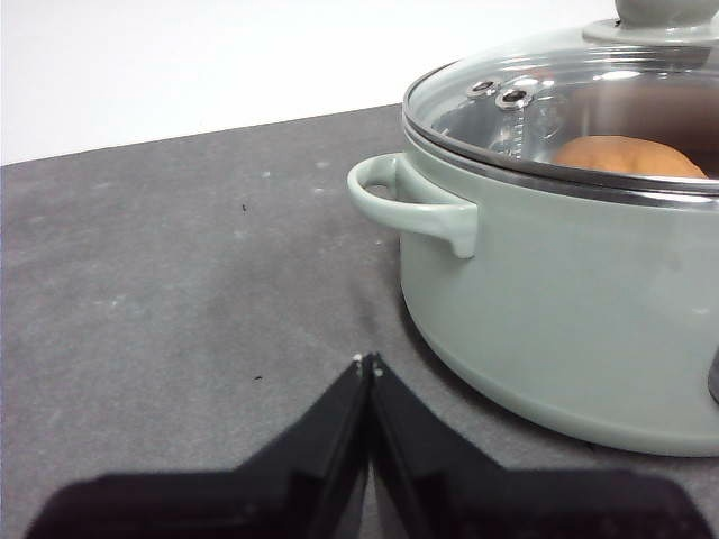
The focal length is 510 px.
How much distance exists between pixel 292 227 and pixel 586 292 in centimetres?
31.6

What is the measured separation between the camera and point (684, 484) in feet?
0.734

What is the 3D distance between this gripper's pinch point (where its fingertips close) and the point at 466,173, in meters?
0.099

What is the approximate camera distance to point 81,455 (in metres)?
0.265

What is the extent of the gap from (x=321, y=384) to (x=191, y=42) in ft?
1.870

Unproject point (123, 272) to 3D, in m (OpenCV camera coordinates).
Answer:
(-0.199, 0.002, 0.418)

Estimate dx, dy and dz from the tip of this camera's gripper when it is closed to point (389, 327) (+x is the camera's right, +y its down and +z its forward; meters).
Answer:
(0.014, 0.010, 0.198)

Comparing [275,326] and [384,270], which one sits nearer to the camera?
[275,326]

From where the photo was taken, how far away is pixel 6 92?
658mm

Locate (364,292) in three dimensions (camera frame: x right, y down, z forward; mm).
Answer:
(-2, 16, 365)

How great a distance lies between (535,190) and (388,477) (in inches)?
4.66

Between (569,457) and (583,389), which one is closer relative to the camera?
(583,389)

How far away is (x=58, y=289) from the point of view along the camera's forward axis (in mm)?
404

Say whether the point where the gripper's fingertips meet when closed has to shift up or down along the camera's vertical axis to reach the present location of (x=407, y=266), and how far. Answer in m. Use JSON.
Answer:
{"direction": "up", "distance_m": 0.029}

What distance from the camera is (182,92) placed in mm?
705

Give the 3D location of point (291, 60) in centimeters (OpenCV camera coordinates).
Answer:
(-10.6, -29.4, 71.5)

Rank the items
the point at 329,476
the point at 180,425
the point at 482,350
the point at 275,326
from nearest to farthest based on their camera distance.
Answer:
1. the point at 329,476
2. the point at 482,350
3. the point at 180,425
4. the point at 275,326

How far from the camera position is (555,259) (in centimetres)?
18.2

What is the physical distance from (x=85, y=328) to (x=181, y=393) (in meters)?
0.112

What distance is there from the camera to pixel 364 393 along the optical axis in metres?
0.109

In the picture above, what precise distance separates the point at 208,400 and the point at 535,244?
0.203 m

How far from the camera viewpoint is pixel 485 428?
259 mm

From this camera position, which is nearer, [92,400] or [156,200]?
[92,400]

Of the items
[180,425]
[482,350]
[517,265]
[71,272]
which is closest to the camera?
[517,265]

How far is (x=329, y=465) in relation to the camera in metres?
0.080

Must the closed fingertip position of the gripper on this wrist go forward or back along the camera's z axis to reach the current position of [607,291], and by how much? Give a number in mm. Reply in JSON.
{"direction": "forward", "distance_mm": 44}

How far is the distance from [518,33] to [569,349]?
0.707 metres
